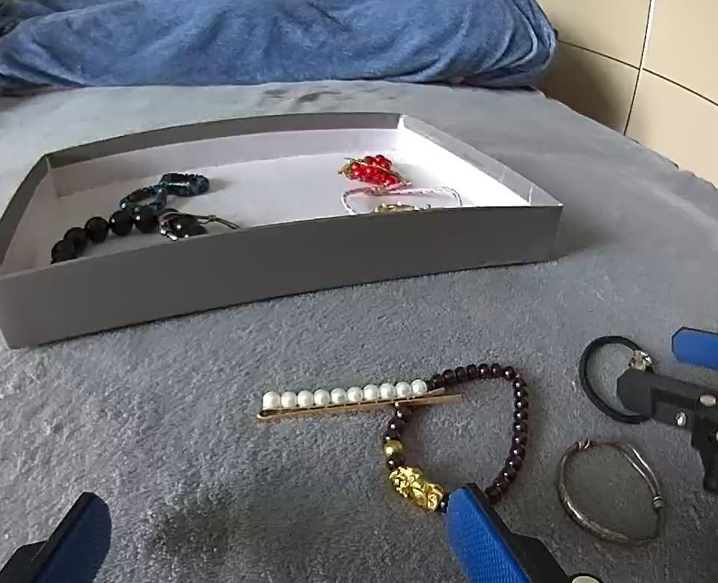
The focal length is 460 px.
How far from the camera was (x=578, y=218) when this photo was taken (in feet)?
1.13

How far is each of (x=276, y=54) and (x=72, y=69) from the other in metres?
0.40

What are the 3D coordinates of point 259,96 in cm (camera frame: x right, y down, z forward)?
(-12.2, -26.7, 57.1)

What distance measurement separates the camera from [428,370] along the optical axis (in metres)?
0.17

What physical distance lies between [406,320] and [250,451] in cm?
9.2

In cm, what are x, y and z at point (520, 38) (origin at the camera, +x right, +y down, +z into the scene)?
(36.5, -55.6, 85.0)

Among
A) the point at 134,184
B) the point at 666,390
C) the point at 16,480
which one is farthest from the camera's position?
the point at 134,184

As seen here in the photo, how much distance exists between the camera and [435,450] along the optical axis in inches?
5.64

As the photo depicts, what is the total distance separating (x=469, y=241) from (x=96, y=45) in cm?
86.0

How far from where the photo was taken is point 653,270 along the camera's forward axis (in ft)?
0.96

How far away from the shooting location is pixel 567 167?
1.581ft

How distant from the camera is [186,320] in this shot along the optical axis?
0.18 metres

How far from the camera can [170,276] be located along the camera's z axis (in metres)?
0.17

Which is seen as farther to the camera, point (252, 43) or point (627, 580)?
point (252, 43)

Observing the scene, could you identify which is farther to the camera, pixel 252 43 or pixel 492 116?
pixel 252 43

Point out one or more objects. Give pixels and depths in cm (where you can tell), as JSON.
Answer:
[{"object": "ring bangle", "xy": [611, 491]}, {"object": "tray", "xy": [265, 273], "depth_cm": 18.7}, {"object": "pearl hair clip", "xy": [356, 397], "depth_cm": 15.3}, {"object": "dark red bead bracelet", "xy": [517, 430]}]

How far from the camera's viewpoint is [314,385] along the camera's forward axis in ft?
0.53

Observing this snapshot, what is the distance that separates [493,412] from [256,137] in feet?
0.89
